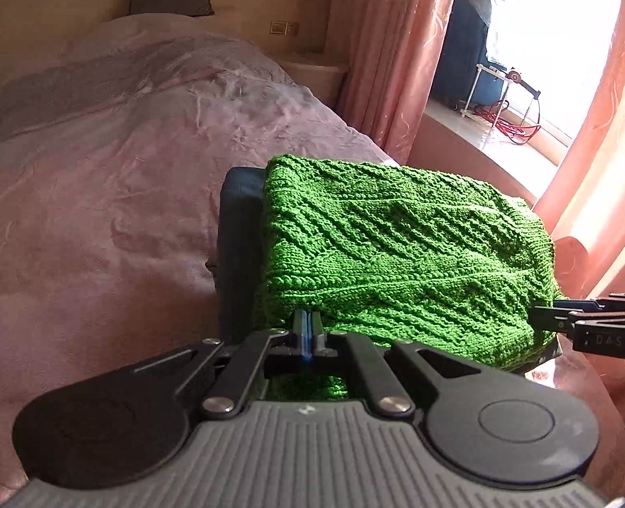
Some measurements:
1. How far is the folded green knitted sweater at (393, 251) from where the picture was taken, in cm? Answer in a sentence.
The image puts the folded green knitted sweater at (393, 251) at a depth of 20 cm.
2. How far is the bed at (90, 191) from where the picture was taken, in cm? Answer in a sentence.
The image puts the bed at (90, 191) at a depth of 36 cm.
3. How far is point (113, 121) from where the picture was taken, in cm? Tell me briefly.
The image puts point (113, 121) at a depth of 53 cm.
